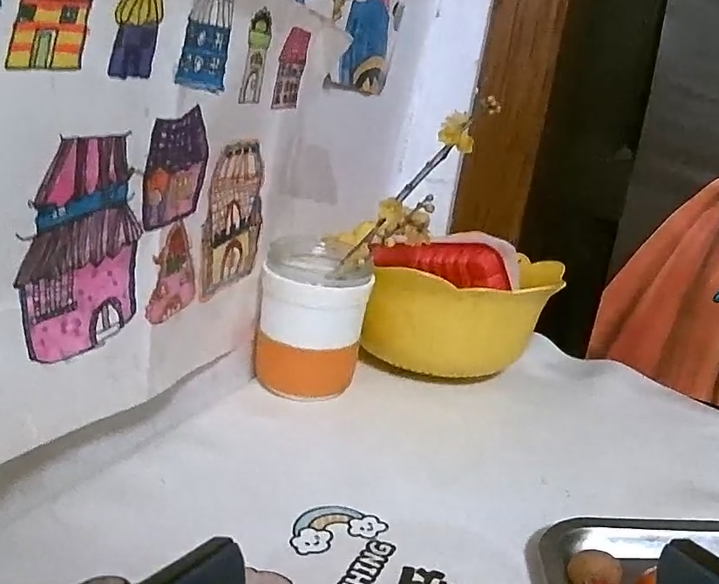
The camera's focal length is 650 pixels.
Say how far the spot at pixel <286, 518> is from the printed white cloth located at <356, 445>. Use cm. 9.7 centimeters
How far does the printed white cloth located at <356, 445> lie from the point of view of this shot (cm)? 41.9 centimeters
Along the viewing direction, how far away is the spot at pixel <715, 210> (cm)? 77.2 centimeters
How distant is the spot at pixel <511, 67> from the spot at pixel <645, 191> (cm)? 29.6 centimeters
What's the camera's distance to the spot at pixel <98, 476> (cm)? 33.6 centimeters
